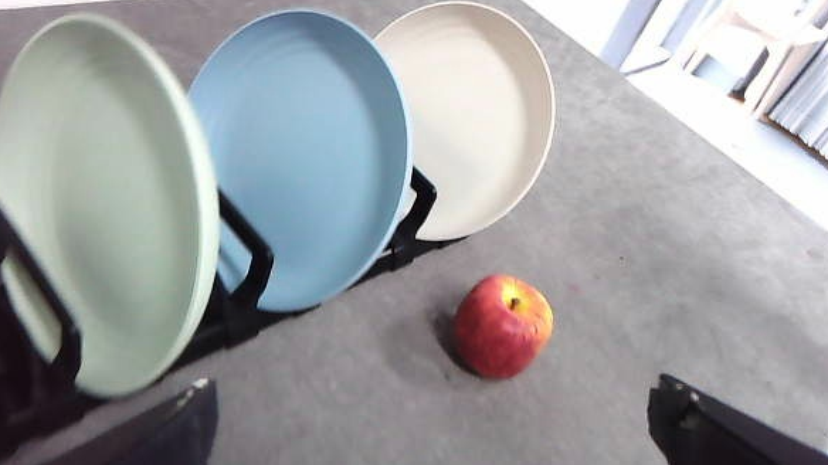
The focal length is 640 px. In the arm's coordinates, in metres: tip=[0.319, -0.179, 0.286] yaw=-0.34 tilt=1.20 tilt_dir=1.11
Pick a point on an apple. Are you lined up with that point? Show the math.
Apple: pixel (504, 318)
Going straight down, the gripper lands: below the picture
Offset right in the picture ≈ 0.113 m
Offset up in the picture ≈ 0.235 m
Picture right, in the arm's axes = (cos(yaw), sin(yaw)) = (cos(-0.34), sin(-0.34)) = (0.943, -0.333)
Picture up, in the arm's axes = (-sin(yaw), cos(yaw)) = (0.333, 0.943)
Move = offset right * picture right + offset up * picture up = 0.113 * (0.943, -0.333) + 0.235 * (0.333, 0.943) = (0.185, 0.184) m
New position = tip + move = (0.319, -0.179) + (0.185, 0.184) = (0.504, 0.005) m
Length of the move = sqrt(0.185^2 + 0.184^2) = 0.261 m
Lined up (within 0.02 m)? 0.261 >= 0.02, so no
